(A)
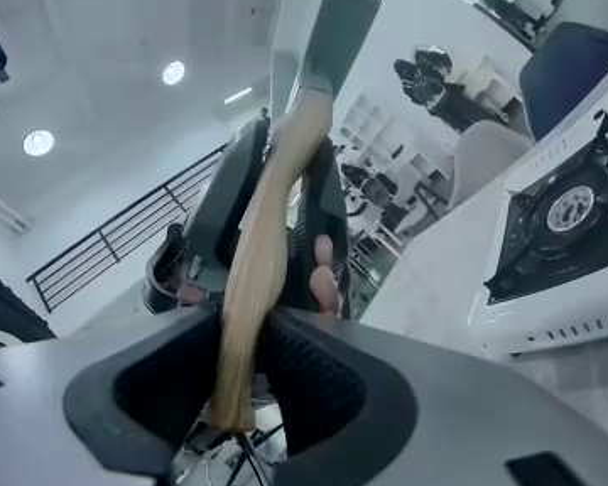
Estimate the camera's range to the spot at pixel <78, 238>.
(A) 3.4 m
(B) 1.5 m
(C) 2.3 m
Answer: (A) 3.4 m
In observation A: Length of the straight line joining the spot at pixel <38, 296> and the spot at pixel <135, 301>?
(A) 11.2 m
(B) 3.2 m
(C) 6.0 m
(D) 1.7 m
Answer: (D) 1.7 m
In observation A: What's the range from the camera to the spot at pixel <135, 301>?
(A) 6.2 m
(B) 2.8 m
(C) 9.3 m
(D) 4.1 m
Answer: (D) 4.1 m
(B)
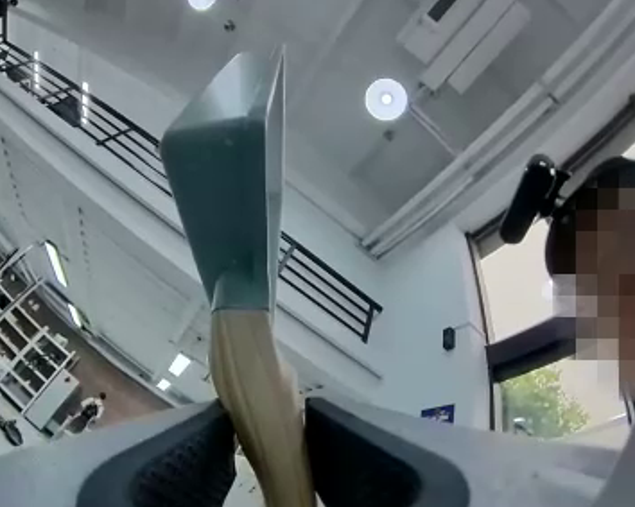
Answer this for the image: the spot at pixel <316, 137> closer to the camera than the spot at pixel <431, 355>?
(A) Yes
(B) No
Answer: (B) No
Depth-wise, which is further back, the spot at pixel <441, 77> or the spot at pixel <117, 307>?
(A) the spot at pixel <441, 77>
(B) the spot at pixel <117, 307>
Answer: (B) the spot at pixel <117, 307>
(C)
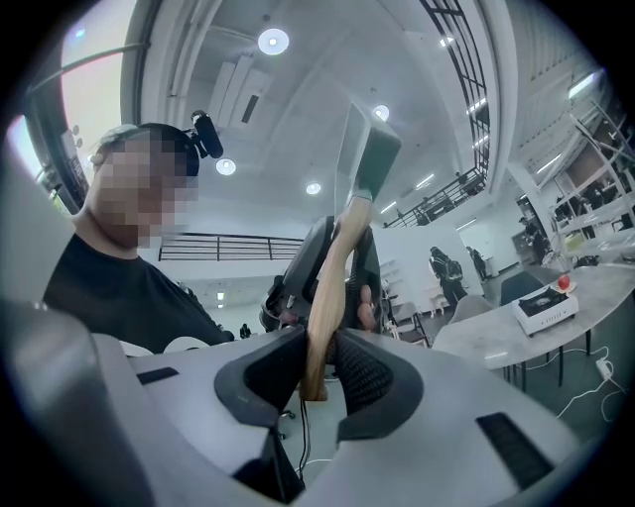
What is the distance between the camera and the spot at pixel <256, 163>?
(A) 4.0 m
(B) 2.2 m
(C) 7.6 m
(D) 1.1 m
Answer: (A) 4.0 m
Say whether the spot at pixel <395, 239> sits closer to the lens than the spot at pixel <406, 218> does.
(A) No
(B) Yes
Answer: (B) Yes
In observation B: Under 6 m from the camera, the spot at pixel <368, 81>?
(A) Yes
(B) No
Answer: (A) Yes
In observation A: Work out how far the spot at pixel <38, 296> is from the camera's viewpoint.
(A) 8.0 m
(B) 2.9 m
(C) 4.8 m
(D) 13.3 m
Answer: (B) 2.9 m
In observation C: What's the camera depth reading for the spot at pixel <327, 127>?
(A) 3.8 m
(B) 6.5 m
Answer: (A) 3.8 m
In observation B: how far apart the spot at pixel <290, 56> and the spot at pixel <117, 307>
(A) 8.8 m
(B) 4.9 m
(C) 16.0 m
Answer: (B) 4.9 m
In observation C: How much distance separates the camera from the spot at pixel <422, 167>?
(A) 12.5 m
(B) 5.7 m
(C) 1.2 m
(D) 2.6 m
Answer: (B) 5.7 m
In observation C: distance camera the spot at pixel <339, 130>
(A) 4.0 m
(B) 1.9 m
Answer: (A) 4.0 m
